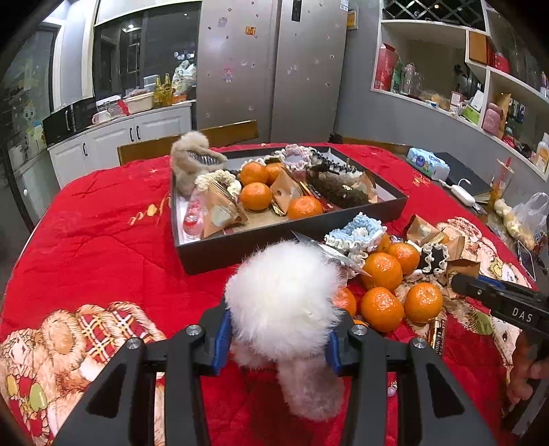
1. How far from the camera would you say the spot at pixel [180, 121] is (centimeters)? Roughly is fine.
125 centimetres
2. How far from the camera would you say the spot at pixel [310, 211] is (centimeters)? Roughly is fine.
22 centimetres
3. How far from the camera would you say the spot at pixel [157, 348] is (centimeters)? Roughly is fine.
7 centimetres
4. How far from the camera would you say the spot at pixel [341, 104] is (centimeters)? Roughly is fine.
117 centimetres
5. How far from the camera would you say the spot at pixel [299, 280] is (centimeters)? Roughly is fine.
8 centimetres
6. How far from the camera would you say the spot at pixel [362, 319] is (centimeters)? Roughly is fine.
16 centimetres
